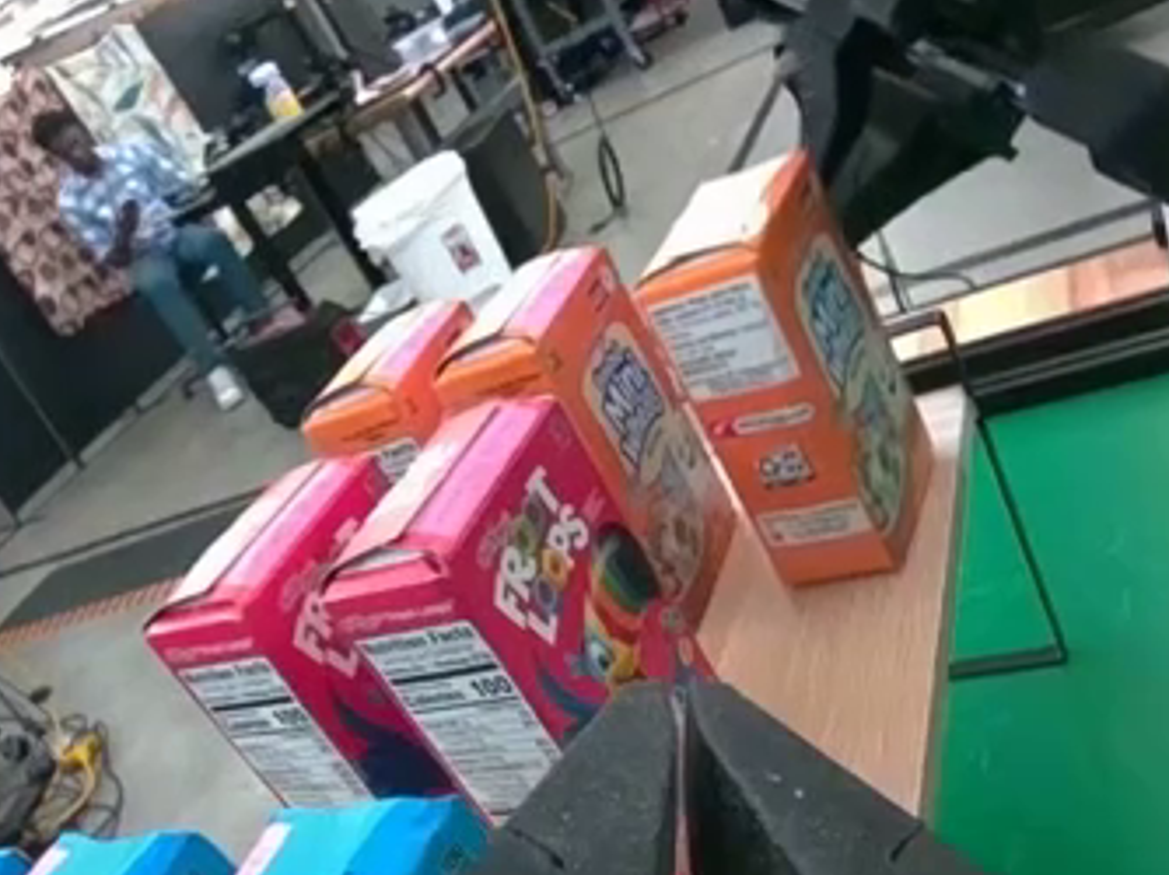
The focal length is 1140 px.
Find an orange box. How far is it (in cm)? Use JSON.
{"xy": [754, 288], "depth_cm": 30.9}
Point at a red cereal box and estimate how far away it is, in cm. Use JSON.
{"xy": [498, 603], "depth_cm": 26.2}
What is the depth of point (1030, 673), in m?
0.514
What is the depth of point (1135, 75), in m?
0.299
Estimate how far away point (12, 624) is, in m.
4.160
